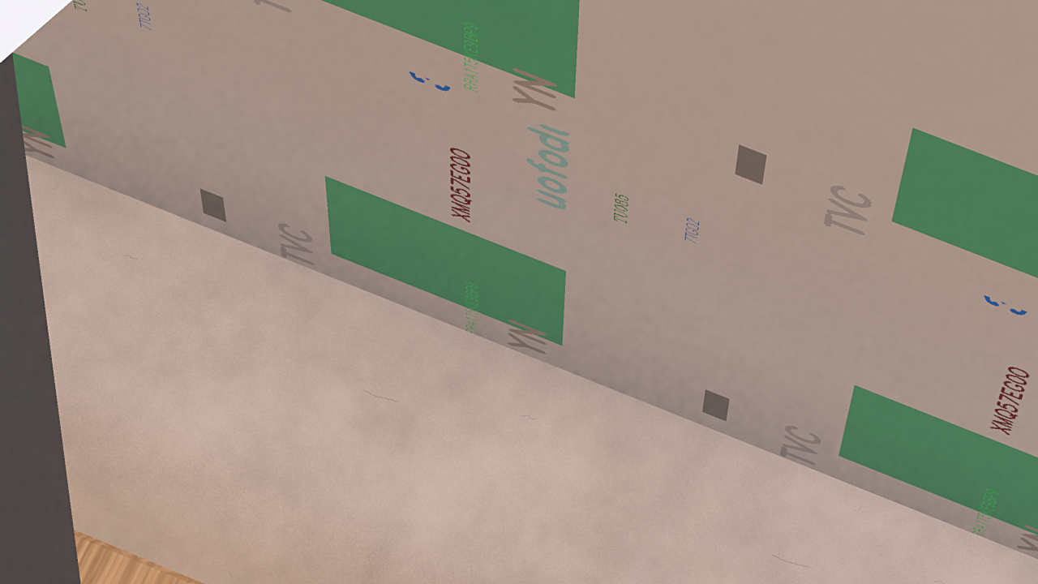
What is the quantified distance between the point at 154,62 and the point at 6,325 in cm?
115.7

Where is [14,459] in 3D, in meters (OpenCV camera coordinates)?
(-0.067, 0.022, 0.525)

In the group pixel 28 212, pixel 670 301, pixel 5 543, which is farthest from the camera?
pixel 670 301

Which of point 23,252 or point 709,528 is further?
point 709,528

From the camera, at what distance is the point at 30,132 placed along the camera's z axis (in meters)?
1.766

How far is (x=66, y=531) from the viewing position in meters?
0.585

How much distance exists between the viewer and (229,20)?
157.7 centimetres

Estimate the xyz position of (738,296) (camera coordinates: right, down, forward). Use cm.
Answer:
(8.9, 0.2, 160.7)

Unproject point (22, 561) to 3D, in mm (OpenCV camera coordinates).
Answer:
(-69, 38, 554)

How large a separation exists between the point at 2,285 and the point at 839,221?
1.040 metres

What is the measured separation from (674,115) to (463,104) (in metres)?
0.105

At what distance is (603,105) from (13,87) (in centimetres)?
104.4

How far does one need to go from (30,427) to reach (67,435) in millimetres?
1215

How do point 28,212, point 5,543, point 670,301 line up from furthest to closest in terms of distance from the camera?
point 670,301 > point 5,543 > point 28,212

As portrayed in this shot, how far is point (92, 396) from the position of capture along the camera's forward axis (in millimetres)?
1745

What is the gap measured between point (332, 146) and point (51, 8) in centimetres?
126.0

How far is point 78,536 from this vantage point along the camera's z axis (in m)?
1.010

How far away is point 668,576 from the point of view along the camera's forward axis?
171.4 centimetres

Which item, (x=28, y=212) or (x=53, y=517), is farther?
(x=53, y=517)

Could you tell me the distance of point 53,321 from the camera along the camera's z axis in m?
1.759

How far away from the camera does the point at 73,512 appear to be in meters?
1.723

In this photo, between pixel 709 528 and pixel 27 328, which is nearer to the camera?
pixel 27 328

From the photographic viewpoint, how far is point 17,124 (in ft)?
1.553
